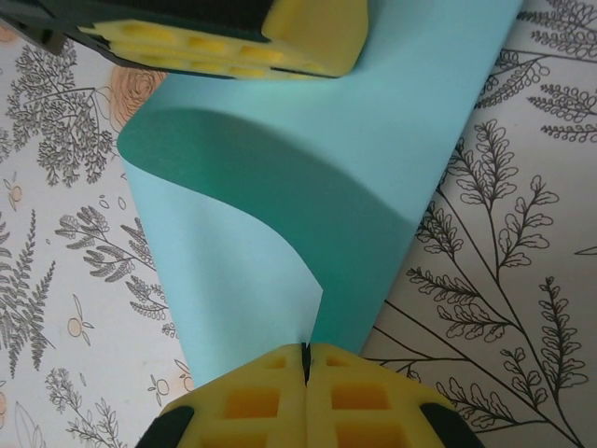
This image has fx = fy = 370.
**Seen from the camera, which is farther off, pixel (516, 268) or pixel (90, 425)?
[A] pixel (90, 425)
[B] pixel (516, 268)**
A

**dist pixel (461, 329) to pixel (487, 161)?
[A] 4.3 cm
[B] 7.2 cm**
A

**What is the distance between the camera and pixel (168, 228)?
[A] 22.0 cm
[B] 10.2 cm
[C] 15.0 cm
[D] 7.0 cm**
B

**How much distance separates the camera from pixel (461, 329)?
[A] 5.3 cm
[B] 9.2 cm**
B

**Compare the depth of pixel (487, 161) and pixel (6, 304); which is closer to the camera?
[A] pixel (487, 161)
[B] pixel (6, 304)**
A

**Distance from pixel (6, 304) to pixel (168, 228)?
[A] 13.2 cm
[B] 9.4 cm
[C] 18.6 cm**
A

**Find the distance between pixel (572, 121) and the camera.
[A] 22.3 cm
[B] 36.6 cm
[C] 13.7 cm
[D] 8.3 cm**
D

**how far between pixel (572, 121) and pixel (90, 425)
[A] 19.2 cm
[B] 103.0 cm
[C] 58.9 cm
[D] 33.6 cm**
A

